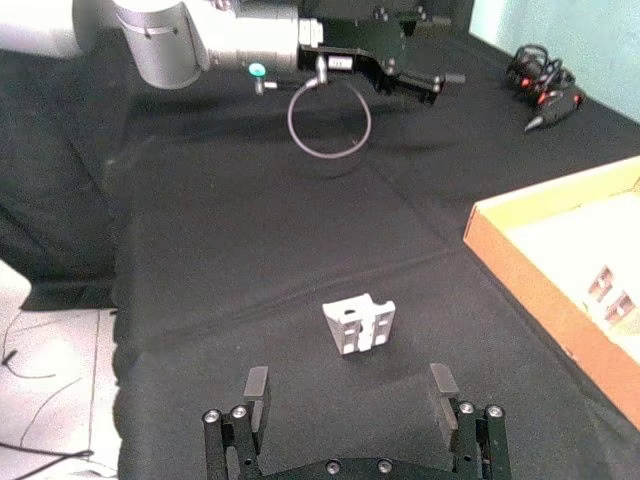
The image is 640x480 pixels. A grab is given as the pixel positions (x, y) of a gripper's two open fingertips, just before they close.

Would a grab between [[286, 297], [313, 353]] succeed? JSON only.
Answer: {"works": false, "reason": "misses"}

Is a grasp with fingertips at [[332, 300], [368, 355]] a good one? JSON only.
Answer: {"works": true}

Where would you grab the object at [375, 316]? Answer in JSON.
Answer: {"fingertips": [[335, 299], [375, 351]]}

